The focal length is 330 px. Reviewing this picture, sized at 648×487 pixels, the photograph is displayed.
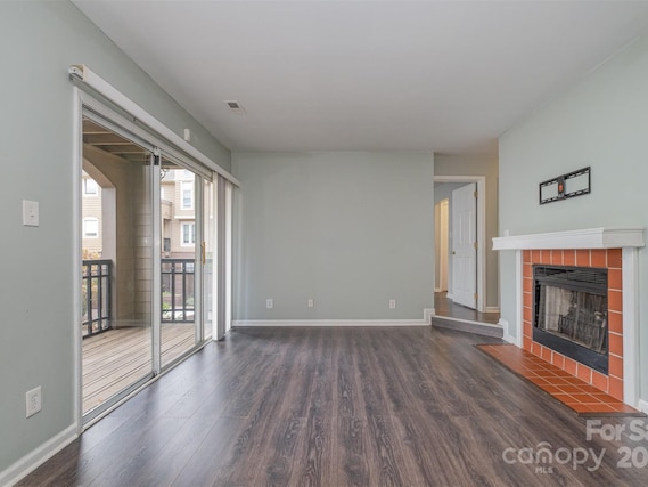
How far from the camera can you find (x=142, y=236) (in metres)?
2.90

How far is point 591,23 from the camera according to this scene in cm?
202

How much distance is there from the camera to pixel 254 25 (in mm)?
2117

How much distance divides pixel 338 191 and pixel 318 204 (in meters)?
0.36

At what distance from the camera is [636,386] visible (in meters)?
2.17

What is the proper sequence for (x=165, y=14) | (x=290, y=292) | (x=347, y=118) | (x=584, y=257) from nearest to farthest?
(x=165, y=14)
(x=584, y=257)
(x=347, y=118)
(x=290, y=292)

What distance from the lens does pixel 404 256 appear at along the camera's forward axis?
4.77m

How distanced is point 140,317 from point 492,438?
2827mm

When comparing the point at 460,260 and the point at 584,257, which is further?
the point at 460,260

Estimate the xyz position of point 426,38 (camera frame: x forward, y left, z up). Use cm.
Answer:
(219, -69, 137)

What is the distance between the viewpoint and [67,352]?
195cm

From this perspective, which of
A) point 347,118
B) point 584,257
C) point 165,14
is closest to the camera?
point 165,14

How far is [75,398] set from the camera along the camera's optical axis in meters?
2.01

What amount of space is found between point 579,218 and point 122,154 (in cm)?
374

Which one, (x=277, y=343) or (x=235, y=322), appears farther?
(x=235, y=322)

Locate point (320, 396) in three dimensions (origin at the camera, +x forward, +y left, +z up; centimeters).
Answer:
(250, 2, -114)

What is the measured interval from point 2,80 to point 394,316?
173 inches

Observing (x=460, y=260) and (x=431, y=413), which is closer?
(x=431, y=413)

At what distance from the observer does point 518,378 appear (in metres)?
2.77

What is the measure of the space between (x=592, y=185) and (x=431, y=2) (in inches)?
75.8

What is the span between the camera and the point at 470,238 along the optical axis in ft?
17.2

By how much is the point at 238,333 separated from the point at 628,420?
12.8 feet

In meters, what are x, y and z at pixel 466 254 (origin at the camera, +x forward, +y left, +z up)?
(5.39, -2.35, -0.19)
